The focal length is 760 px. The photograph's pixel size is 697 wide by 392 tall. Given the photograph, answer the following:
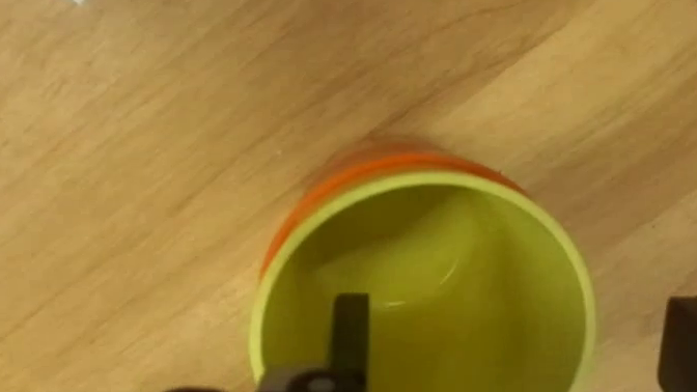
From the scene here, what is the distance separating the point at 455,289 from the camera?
0.258m

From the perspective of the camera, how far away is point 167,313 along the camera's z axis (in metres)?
0.275

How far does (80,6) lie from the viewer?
0.247 meters

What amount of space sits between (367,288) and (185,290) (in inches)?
2.58

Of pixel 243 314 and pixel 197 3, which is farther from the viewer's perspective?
pixel 243 314

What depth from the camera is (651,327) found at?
282 mm

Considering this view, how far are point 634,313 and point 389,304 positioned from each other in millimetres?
94

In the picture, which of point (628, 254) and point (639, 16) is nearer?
point (639, 16)

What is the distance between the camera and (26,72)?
25.2 cm

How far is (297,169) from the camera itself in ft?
0.863

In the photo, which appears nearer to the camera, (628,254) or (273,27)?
(273,27)

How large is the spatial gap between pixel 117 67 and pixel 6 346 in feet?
0.362

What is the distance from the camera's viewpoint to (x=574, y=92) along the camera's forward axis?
0.258 meters

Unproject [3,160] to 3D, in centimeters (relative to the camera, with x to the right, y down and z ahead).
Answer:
(-11.5, -1.2, 26.0)

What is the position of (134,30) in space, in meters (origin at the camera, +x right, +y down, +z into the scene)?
(-0.068, -0.052, 0.250)

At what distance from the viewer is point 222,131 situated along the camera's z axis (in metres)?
0.259

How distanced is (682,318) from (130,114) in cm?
18.3

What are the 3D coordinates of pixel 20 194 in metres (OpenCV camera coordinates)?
(-0.111, 0.000, 0.263)

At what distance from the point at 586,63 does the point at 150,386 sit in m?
0.194

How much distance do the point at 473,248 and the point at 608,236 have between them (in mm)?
54

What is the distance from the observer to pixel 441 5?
25.0 centimetres
